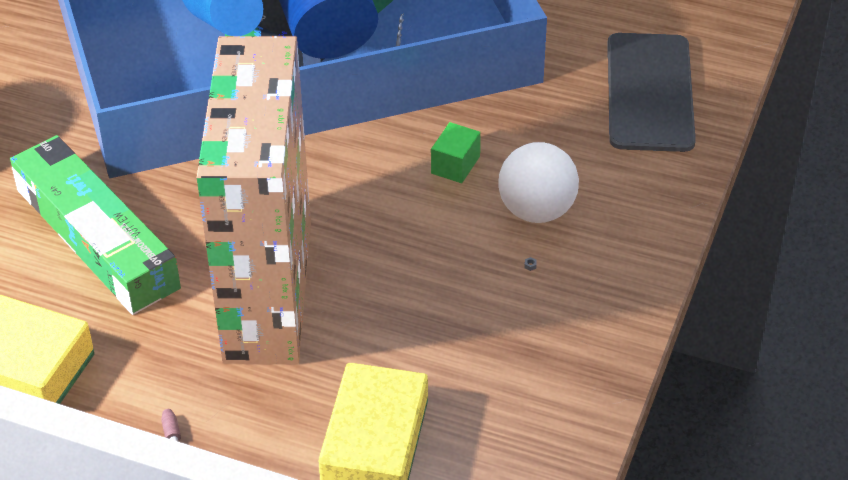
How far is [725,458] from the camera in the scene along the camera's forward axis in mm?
2317

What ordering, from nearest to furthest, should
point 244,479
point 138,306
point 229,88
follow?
1. point 244,479
2. point 229,88
3. point 138,306

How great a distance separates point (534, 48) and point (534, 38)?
0.012m

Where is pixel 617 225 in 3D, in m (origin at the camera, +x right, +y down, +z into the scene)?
(0.162, -0.012, 1.432)

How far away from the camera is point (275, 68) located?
1.265 meters

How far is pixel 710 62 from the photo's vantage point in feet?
5.178

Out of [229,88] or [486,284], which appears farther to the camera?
[486,284]

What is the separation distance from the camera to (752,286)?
2.305 metres

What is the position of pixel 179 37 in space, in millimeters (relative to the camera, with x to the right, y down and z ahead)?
(-229, -190, 1604)

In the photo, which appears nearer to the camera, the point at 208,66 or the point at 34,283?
the point at 34,283

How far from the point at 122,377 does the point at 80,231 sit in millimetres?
133

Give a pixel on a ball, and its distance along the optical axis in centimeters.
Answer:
(538,182), 138.7 centimeters

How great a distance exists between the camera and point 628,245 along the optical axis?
141.6 centimetres

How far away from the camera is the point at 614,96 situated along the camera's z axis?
5.031 feet

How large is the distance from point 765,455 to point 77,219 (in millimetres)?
1234

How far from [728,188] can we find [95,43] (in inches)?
23.59

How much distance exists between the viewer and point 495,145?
150.2 centimetres

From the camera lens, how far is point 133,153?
1.464 meters
